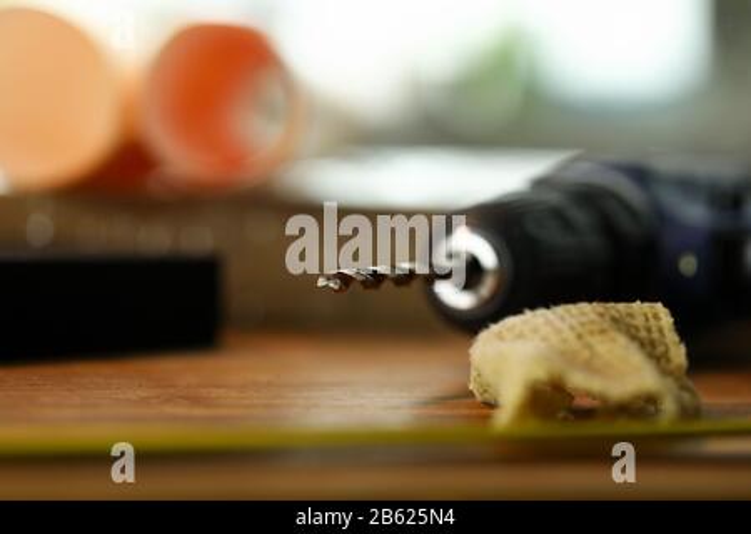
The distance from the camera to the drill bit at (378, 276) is 62.1 centimeters.
